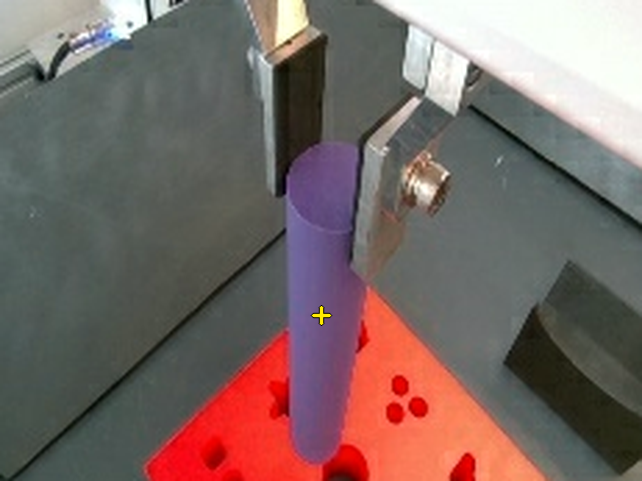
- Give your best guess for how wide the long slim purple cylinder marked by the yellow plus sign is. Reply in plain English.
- Approximately 3.1 centimetres.
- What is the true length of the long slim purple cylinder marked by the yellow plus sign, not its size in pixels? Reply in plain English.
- It's about 14.5 centimetres long.
